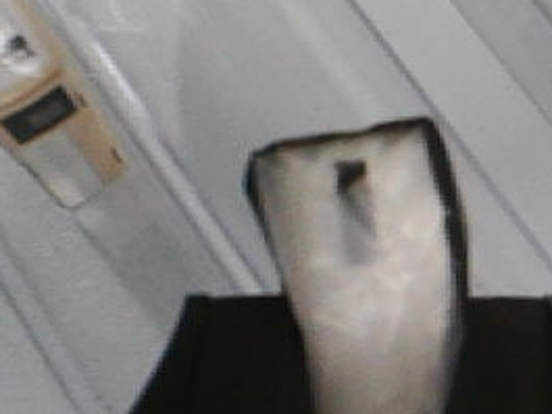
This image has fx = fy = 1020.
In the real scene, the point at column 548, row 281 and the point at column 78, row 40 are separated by 17 cm, point to point.
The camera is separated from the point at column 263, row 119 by 33 cm.
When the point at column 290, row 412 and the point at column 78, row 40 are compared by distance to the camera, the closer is the point at column 290, row 412.
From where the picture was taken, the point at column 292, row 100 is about 33 cm away.
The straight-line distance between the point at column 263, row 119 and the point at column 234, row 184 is 2 cm.
